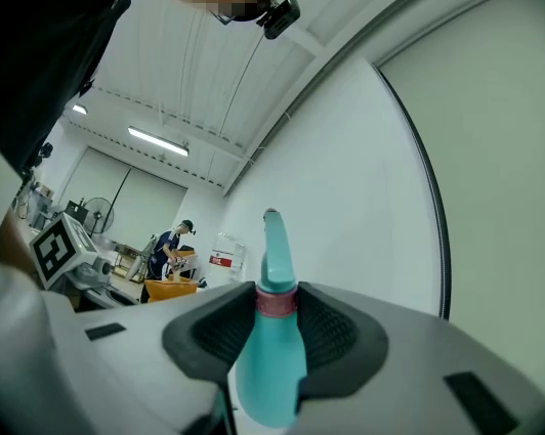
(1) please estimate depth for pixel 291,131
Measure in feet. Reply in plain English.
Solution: Pixel 291,131 appears at a camera distance of 4.3 feet.
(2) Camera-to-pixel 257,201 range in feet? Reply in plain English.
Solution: Measured from the camera, pixel 257,201 is 4.8 feet away.
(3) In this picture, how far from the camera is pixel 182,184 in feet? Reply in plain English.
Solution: In this image, the depth of pixel 182,184 is roughly 12.0 feet.
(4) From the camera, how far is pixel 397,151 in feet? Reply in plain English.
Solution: The camera sees pixel 397,151 at a depth of 1.2 feet.
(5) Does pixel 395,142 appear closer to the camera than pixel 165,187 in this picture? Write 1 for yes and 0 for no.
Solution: 1
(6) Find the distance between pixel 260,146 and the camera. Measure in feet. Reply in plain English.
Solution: The estimated depth of pixel 260,146 from the camera is 6.9 feet.
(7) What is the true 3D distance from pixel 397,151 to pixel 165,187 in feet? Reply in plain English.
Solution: The distance separating pixel 397,151 and pixel 165,187 is roughly 14.8 feet.
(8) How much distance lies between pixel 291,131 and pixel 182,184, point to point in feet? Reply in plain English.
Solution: Going straight from pixel 291,131 to pixel 182,184 covers 11.3 feet.
